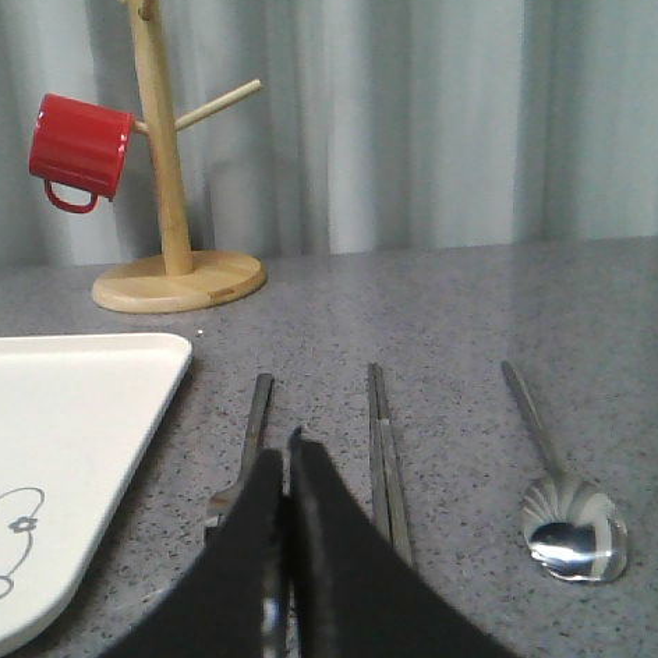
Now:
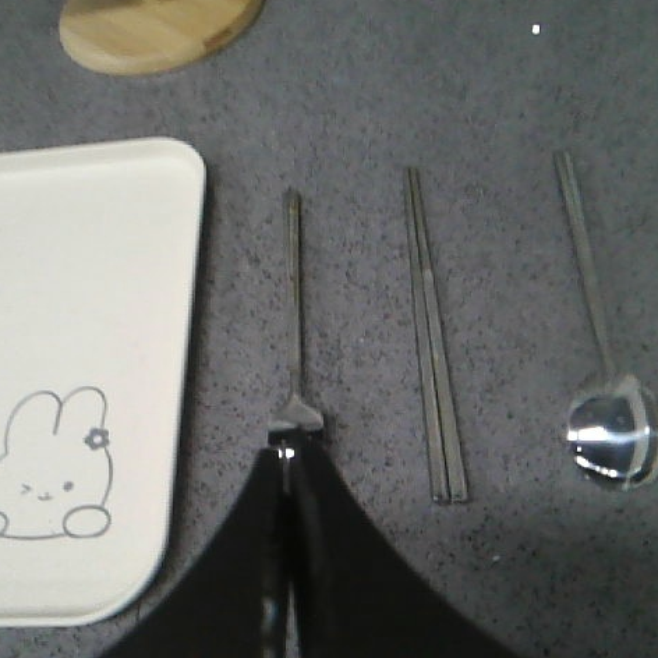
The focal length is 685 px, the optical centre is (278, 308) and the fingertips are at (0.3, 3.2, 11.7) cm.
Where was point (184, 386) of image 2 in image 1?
[127, 489]
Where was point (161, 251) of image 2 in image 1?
[135, 403]
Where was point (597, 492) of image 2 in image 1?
[558, 585]
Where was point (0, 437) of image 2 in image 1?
out of view
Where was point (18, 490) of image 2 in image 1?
out of view
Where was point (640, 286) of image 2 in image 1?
[588, 441]
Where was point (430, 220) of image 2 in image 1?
[390, 395]
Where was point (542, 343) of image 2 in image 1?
[496, 474]
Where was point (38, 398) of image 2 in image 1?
out of view
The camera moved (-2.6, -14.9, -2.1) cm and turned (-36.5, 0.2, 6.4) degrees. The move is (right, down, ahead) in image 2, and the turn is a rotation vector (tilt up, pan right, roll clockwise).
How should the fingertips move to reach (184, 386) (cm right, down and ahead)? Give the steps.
Same point in image 1: (127, 489)
Lens distortion: small
With the camera's turn undone = (127, 489) rotated by (36.5, -0.2, -6.4) degrees = (116, 54)
Parallax in y = 54 − 386 = -332 px
Pixels from centre = 54 − 308 = -254 px
Depth = (focal length × move down − pixels from centre × move ahead) ÷ parallax = (685 × (-14.9) − (-254) × (-2.1)) ÷ (-332) = (-10206.5 − 533.4) ÷ (-332) = -10739.9 ÷ (-332) = 32.3 cm
Right of the camera = (x − centre x) × depth ÷ focal length = (184 − 278) × 32.3 ÷ 685 = -4.4 cm
Down from the camera = (y − centre y) × depth ÷ focal length = (386 − 308) × 32.3 ÷ 685 = 3.7 cm
Offset = (right, down, depth) − fingertips = (-4.4, 3.7, 32.3) − (0.3, 3.2, 11.7) = (-4.7, 0.5, 20.6) cm
Is that point where the fingertips would close? no
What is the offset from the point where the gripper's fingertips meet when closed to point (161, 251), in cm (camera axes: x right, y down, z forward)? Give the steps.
Same point in image 1: (135, 403)
Lens distortion: small
With the camera's turn undone = (135, 403) rotated by (36.5, -0.2, -6.4) degrees = (101, -45)
Parallax in y = -45 − 251 = -296 px
Pixels from centre = -45 − 308 = -353 px
Depth = (focal length × move down − pixels from centre × move ahead) ÷ parallax = (685 × (-14.9) − (-353) × (-2.1)) ÷ (-296) = (-10206.5 − 741.3) ÷ (-296) = -10947.8 ÷ (-296) = 37.0 cm
Right of the camera = (x − centre x) × depth ÷ focal length = (161 − 278) × 37.0 ÷ 685 = -6.3 cm
Down from the camera = (y − centre y) × depth ÷ focal length = (251 − 308) × 37.0 ÷ 685 = -3.1 cm
Offset = (right, down, depth) − fingertips = (-6.3, -3.1, 37.0) − (0.3, 3.2, 11.7) = (-6.6, -6.3, 25.3) cm
Is that point where the fingertips would close? no
